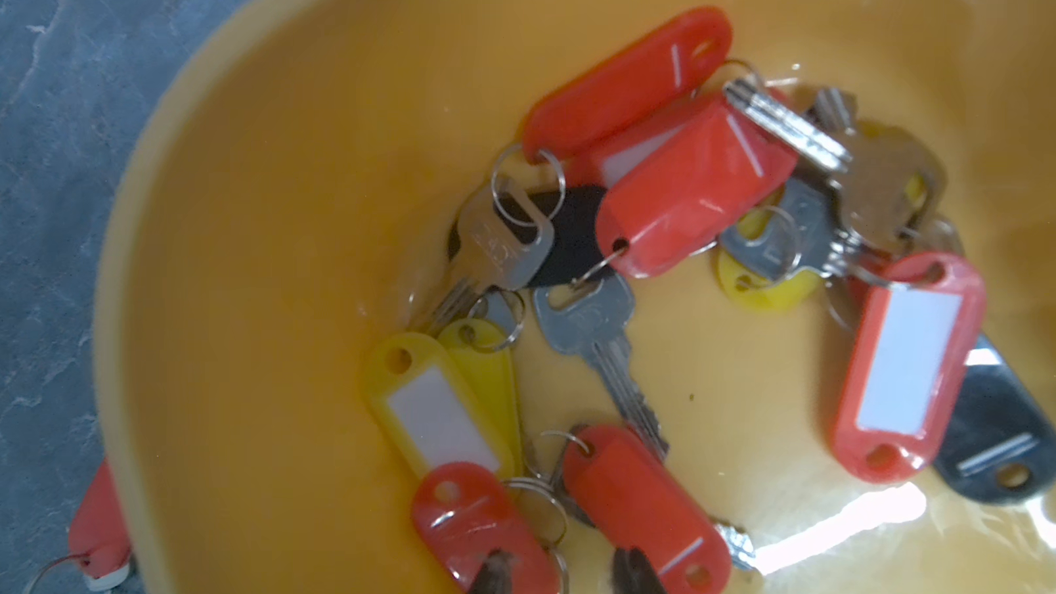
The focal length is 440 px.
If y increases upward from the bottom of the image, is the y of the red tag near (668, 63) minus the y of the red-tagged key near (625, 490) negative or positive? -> positive
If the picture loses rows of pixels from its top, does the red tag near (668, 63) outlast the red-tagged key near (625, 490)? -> no
